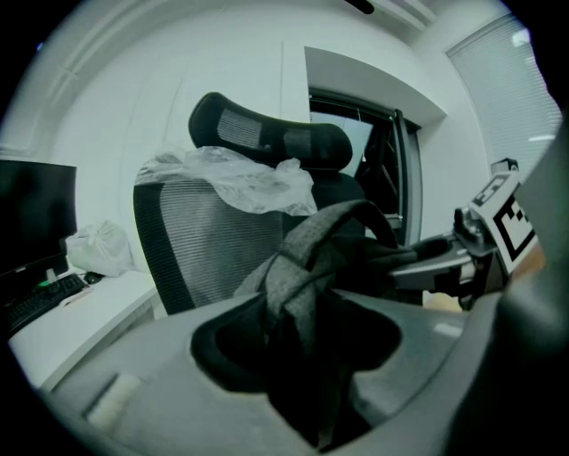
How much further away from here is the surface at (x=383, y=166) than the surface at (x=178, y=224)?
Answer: 77.0 cm
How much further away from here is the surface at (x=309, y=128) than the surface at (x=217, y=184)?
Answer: 10.4 cm
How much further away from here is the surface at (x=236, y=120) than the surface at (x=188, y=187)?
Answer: 4.3 cm
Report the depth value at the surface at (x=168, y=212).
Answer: 15.7 cm
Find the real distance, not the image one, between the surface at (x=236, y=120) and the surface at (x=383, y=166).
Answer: 119.1 cm
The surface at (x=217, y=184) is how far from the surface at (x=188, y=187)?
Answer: 4.5 cm
